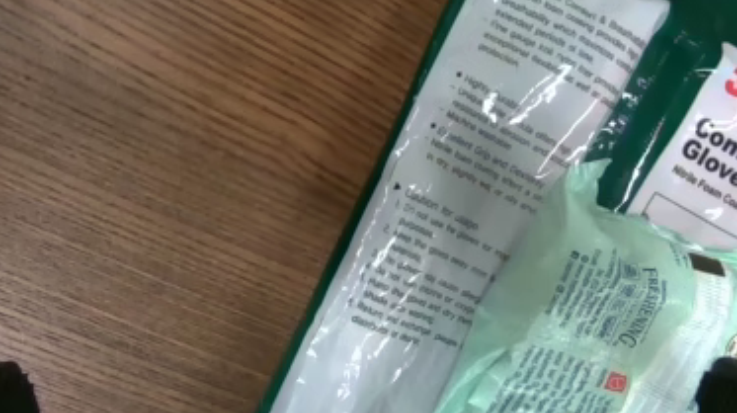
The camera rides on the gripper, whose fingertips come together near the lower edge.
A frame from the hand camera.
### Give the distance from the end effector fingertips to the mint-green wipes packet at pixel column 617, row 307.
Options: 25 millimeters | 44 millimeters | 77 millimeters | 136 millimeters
77 millimeters

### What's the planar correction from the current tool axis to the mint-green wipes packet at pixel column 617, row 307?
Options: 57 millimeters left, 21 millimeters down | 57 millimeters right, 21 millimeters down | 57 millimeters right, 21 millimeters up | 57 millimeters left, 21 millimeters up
57 millimeters right, 21 millimeters down

